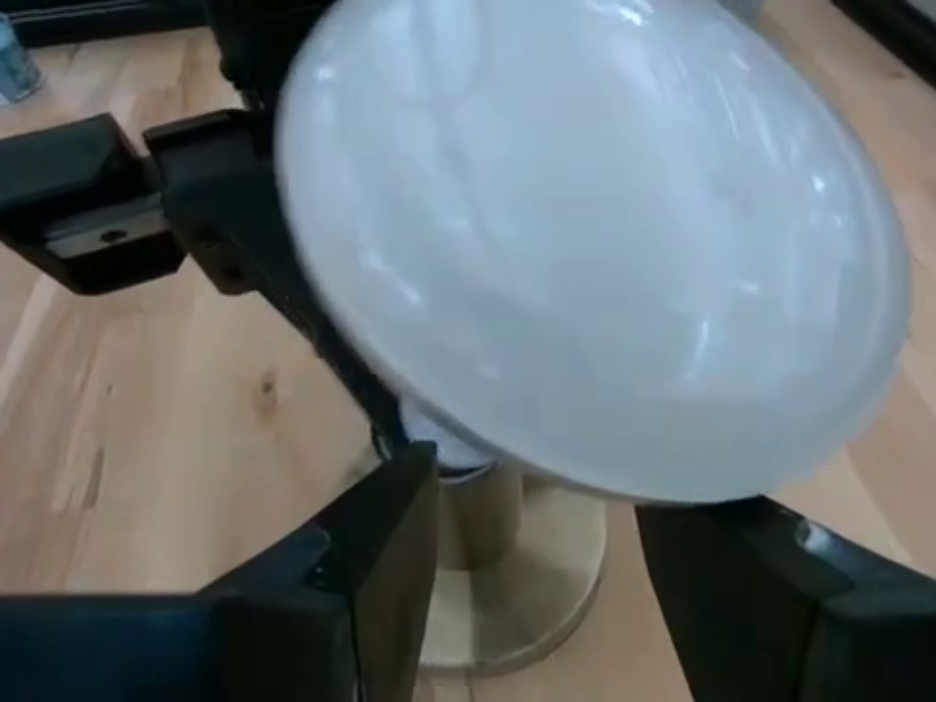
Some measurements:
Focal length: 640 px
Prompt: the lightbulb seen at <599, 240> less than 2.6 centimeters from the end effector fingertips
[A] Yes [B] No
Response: [B] No

